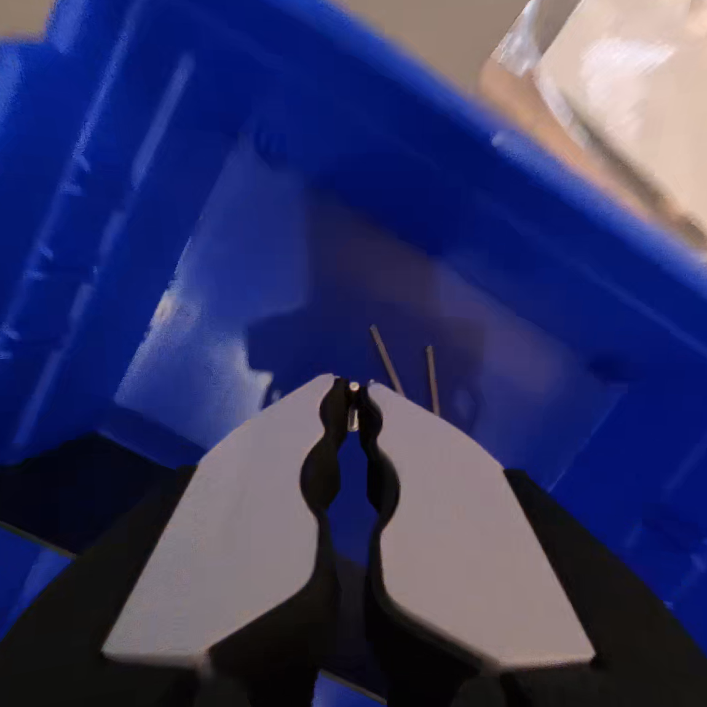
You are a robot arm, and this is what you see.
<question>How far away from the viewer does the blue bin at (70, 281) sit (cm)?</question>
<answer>The camera is 14.5 cm from the blue bin at (70, 281).</answer>
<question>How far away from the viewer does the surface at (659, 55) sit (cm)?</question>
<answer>The camera is 19.9 cm from the surface at (659, 55).</answer>
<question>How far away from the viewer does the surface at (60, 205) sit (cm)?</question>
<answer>The camera is 12.7 cm from the surface at (60, 205).</answer>
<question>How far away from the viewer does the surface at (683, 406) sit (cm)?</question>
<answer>The camera is 17.3 cm from the surface at (683, 406).</answer>
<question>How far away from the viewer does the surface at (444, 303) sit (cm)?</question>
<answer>The camera is 20.5 cm from the surface at (444, 303).</answer>
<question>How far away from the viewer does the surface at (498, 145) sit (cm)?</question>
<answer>The camera is 10.4 cm from the surface at (498, 145).</answer>
